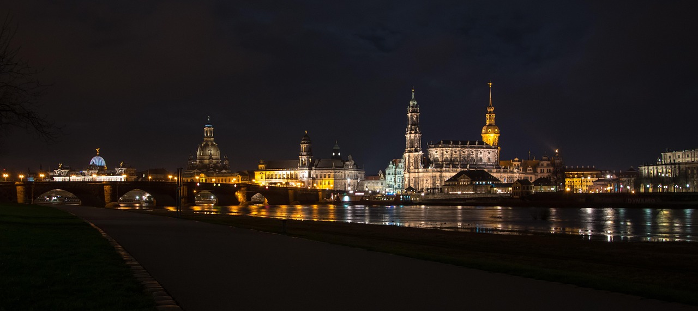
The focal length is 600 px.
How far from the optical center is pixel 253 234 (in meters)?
28.8

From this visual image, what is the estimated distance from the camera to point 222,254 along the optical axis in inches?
736

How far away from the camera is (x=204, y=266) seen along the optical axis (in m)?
15.8

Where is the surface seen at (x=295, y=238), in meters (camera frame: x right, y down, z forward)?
(-2.31, 3.63, 25.92)

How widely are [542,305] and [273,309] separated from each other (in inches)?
185

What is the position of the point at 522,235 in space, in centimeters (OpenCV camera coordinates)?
(1120, 519, 3859)

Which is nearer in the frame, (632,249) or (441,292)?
(441,292)

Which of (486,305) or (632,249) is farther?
(632,249)

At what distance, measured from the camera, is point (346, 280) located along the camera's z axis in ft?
43.7

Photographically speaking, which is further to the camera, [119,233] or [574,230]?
[574,230]

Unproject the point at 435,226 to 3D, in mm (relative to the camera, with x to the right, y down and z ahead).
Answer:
(7494, 6146, 51719)

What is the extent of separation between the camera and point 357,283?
12.9m

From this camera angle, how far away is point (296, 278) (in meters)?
13.6

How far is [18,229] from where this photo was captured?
78.1 feet

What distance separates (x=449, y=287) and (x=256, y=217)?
50428 millimetres

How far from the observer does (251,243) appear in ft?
75.4

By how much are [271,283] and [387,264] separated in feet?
14.4

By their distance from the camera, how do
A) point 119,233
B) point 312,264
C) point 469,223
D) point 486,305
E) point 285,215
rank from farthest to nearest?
point 285,215, point 469,223, point 119,233, point 312,264, point 486,305

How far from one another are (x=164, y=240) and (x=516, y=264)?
13.7 metres

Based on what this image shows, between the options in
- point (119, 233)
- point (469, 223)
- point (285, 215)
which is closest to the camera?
point (119, 233)

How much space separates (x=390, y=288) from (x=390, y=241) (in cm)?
1819

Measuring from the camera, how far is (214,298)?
1097cm

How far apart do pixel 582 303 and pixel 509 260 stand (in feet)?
33.5
